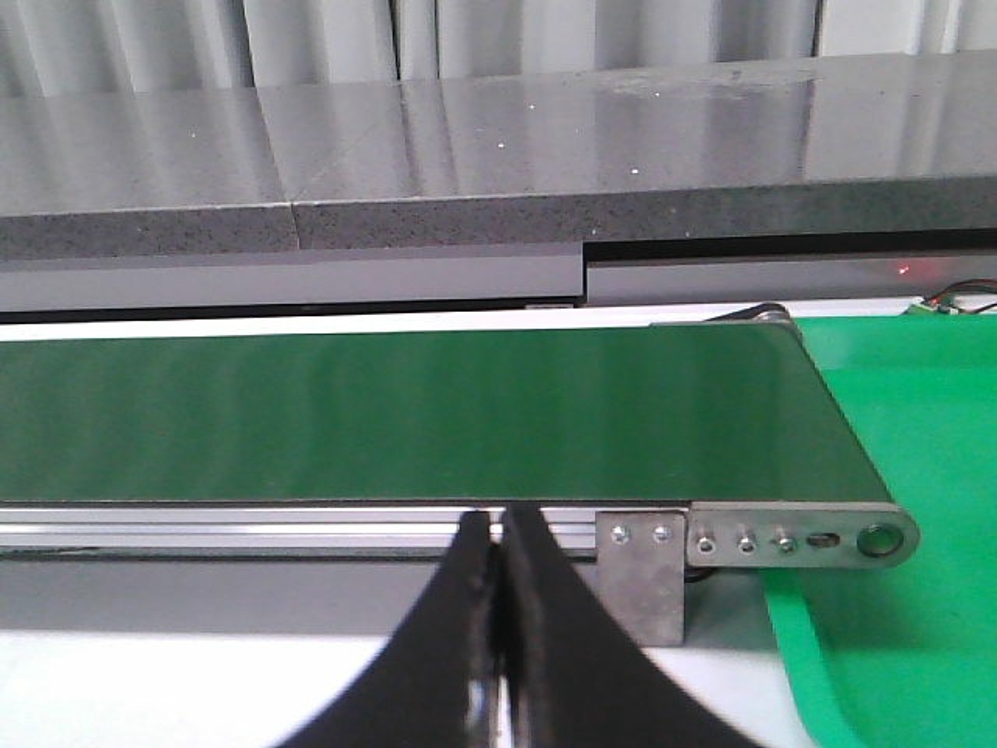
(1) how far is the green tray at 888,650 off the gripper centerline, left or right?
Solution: Right by 6.0 in.
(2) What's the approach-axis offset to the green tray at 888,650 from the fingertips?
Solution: 5.8 in.
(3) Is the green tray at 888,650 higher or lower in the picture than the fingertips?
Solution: Lower.
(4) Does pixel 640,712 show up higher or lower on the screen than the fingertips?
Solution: Lower.
